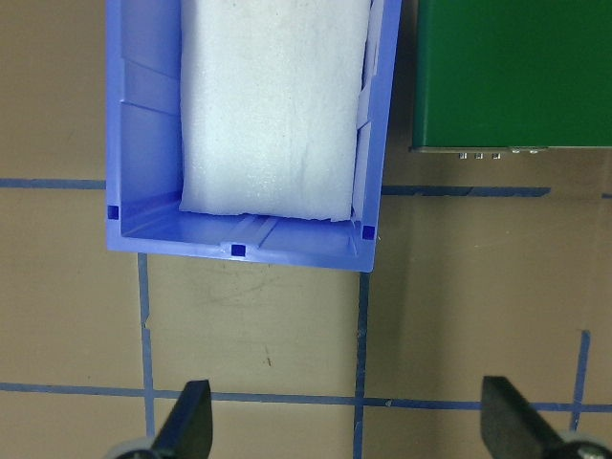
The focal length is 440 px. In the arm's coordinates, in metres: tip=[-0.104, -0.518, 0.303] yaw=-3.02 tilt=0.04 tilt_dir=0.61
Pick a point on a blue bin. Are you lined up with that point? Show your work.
Blue bin: pixel (145, 222)
Where the gripper would land: (332, 246)
Error right in the picture ≈ -0.154 m
Error up in the picture ≈ 0.041 m
Picture right, in the arm's axes = (cos(yaw), sin(yaw)) = (cos(-3.02), sin(-3.02)) = (-0.993, -0.121)
Picture up, in the arm's axes = (-sin(yaw), cos(yaw)) = (0.121, -0.993)
Move = error right × picture right + error up × picture up = -0.154 × (-0.993, -0.121) + 0.041 × (0.121, -0.993) = (0.158, -0.022) m
Goal = tip + move = (-0.104, -0.518) + (0.158, -0.022) = (0.054, -0.540) m
Length of the move = √(0.158² + (-0.022)²) = 0.160 m
Lined up (within 0.02 m)? 0.160 ≥ 0.02, so no
